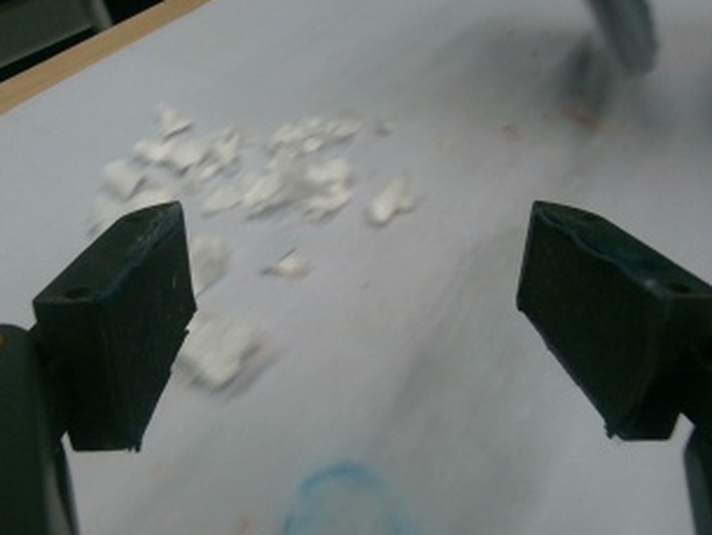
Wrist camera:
Q: Is it more than 50 centimetres from the camera to the paper scraps at (267,188)?
A: no
Q: Is it more than 20 centimetres from the camera to pixel (127,143)?
A: yes
Q: Is it more than 40 centimetres from the camera to pixel (339,253)?
A: no
